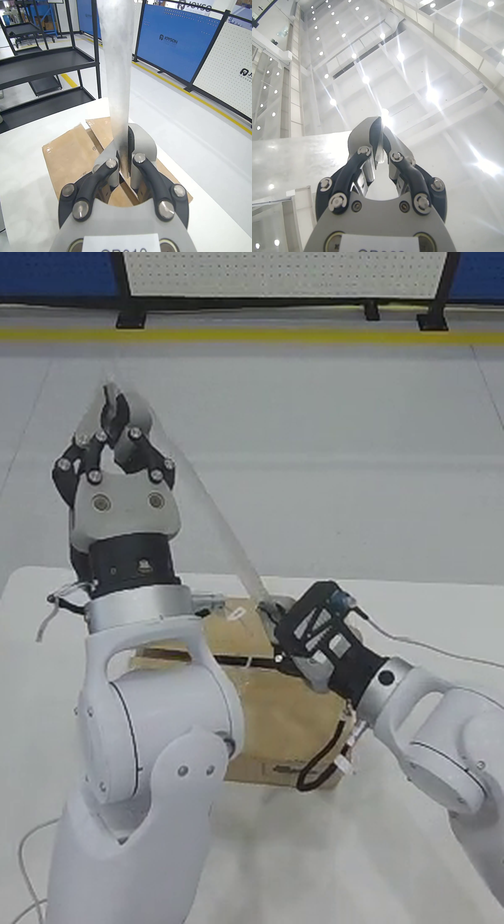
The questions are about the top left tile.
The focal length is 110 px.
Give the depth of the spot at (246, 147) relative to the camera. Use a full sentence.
Seen from the camera, the spot at (246, 147) lies at a depth of 133.7 cm.
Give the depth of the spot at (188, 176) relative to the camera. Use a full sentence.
Seen from the camera, the spot at (188, 176) lies at a depth of 43.4 cm.
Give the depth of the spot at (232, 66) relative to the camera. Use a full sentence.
Seen from the camera, the spot at (232, 66) lies at a depth of 149.6 cm.
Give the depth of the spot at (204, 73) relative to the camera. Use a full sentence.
Seen from the camera, the spot at (204, 73) lies at a depth of 183.2 cm.
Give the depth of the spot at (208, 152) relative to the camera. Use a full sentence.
Seen from the camera, the spot at (208, 152) lies at a depth of 124.7 cm.
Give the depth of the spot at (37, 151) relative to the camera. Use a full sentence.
Seen from the camera, the spot at (37, 151) lies at a depth of 45.3 cm.
